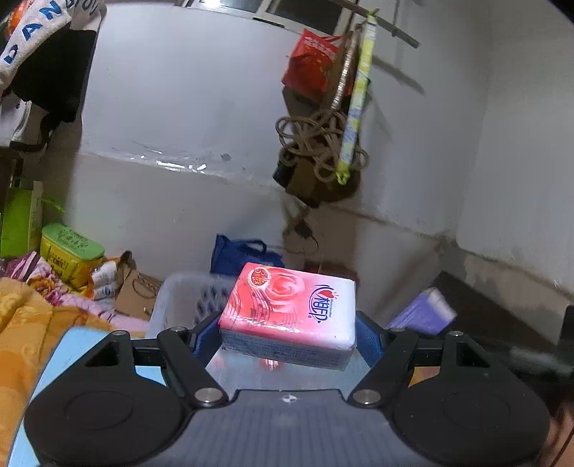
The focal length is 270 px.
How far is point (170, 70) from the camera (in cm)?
74.4
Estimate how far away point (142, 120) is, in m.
0.782
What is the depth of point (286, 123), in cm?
75.3
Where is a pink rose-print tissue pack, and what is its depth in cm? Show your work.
Pixel: (292, 311)
Endpoints: (226, 306), (354, 327)
Apparent size = sqrt((354 - 226)^2 + (327 - 306)^2) = 130 px
True size ≈ 6.6 cm
Distance = focal length * true size / apparent size = 270 * 6.6 / 130 = 13.7 cm
